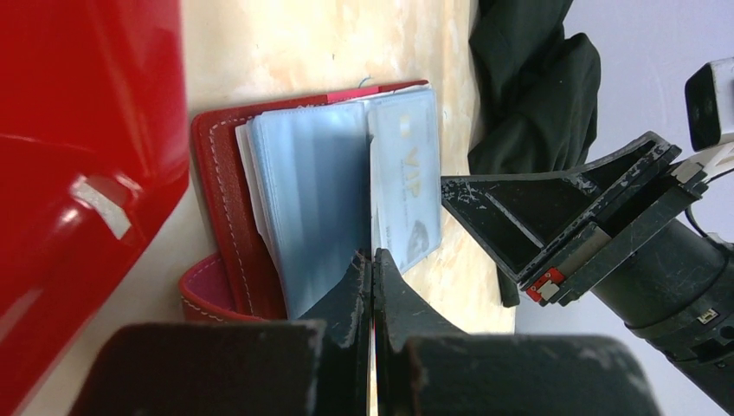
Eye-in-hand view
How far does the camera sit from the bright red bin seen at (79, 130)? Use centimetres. ~7.9 cm.
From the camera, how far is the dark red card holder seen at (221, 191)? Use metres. ~0.113 m.
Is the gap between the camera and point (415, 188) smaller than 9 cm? No.
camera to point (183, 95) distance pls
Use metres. ~0.100 m.
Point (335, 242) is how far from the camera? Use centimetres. ~15.5 cm.
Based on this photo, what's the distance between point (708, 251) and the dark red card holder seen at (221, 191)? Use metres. ~0.220 m.
